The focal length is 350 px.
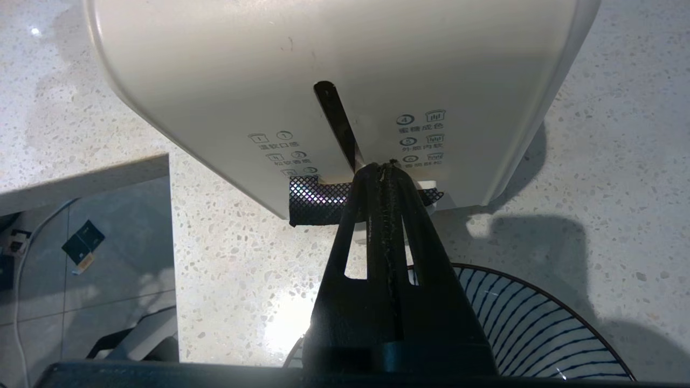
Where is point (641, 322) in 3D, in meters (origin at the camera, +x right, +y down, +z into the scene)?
(0.160, 0.070, 0.188)

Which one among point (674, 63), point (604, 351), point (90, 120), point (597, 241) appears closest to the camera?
point (604, 351)

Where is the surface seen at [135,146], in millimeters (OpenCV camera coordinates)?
(-159, -36, 259)

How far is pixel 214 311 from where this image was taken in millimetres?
218

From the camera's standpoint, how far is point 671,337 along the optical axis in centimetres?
18.4

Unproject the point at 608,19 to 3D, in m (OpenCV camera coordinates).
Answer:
(0.183, -0.122, 0.243)

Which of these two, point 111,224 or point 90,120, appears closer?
point 90,120

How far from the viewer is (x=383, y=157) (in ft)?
0.396

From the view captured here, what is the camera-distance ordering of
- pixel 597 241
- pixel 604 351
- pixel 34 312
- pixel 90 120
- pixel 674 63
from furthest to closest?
pixel 34 312, pixel 90 120, pixel 674 63, pixel 597 241, pixel 604 351

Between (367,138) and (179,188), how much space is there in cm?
18.6

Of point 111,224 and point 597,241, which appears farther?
point 111,224

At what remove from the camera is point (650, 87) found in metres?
0.226

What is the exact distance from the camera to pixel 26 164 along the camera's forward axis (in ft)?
0.876

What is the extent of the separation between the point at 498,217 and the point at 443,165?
10.2 centimetres

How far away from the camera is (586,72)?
23.4cm

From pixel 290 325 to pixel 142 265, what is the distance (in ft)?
3.491

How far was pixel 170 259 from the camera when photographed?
42.42 inches

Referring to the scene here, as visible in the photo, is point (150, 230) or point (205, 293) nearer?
point (205, 293)

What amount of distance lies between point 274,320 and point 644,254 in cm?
21.9

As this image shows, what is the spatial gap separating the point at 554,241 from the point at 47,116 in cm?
38.0

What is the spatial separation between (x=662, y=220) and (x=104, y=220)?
4.417ft

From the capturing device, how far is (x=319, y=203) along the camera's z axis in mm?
143

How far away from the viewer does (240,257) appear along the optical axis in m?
0.225
